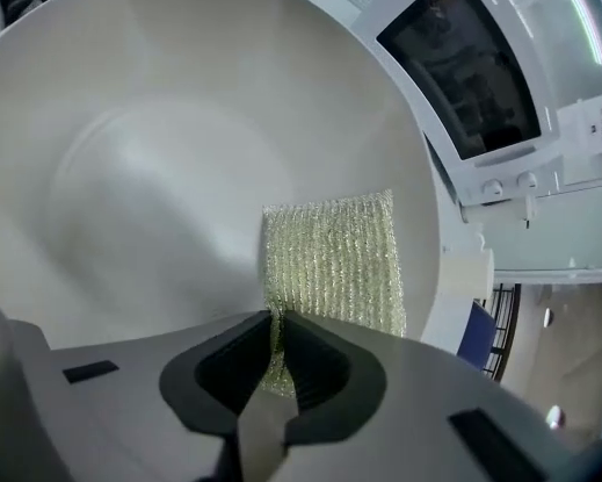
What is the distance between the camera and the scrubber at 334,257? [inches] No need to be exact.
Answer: I'd say 5 inches.
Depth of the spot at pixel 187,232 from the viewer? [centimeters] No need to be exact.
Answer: 10 centimeters.
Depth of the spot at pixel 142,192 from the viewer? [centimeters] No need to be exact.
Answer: It's about 8 centimeters away.
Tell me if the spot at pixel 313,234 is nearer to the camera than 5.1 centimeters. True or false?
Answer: False.
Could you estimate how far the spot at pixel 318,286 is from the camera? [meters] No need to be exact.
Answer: The camera is 0.12 meters from the spot at pixel 318,286.
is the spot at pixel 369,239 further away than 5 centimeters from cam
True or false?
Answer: True.
